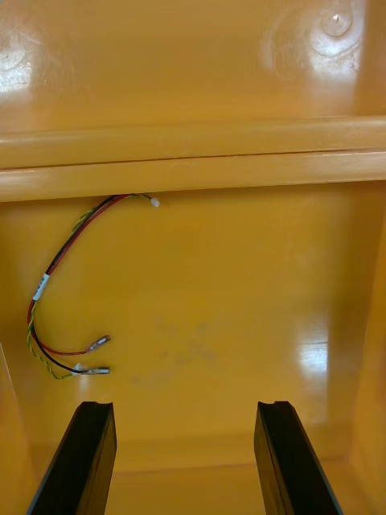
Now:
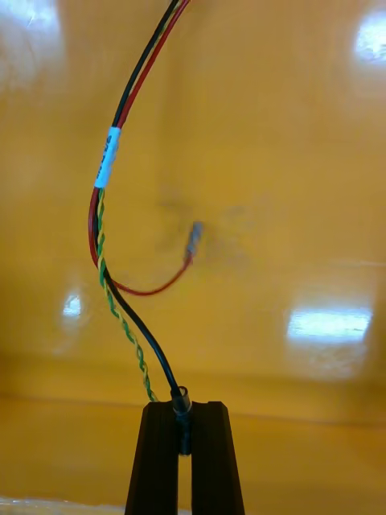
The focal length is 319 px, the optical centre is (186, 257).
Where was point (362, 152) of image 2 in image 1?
[274, 281]
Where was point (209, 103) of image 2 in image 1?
[175, 270]
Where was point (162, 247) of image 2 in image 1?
[160, 355]
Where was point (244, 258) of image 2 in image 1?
[215, 354]
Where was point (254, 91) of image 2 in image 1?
[200, 260]
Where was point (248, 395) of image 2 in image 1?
[240, 448]
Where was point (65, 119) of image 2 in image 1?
[89, 291]
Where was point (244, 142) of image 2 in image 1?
[200, 287]
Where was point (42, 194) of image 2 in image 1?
[77, 335]
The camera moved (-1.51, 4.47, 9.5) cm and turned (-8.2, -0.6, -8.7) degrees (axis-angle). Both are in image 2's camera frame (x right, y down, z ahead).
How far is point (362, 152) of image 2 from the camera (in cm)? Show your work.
Same point in image 1: (274, 281)
Lens distortion: small
Corrected for the turn = (274, 281) rotated by (8.2, 0.6, 8.7) degrees = (276, 249)
Shift in y = 249 − 152 = 97 px
Pixels from centre = 249 − 257 = -8 px
Depth = (focal length × move down − pixels from centre × move ahead) / shift = (319 × 4.47 − (-8) × 9.5) / 97 = (1425.93 − (-76)) / 97 = 1501.93 / 97 = 15.5 cm
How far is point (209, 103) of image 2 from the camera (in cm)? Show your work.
Same point in image 1: (175, 270)
Lens distortion: small
Corrected for the turn = (175, 270) rotated by (8.2, 0.6, 8.7) degrees = (180, 223)
Shift in y = 223 − 103 = 120 px
Pixels from centre = 223 − 257 = -34 px
Depth = (focal length × move down − pixels from centre × move ahead) / shift = (319 × 4.47 − (-34) × 9.5) / 120 = (1425.93 − (-323)) / 120 = 1748.93 / 120 = 14.6 cm
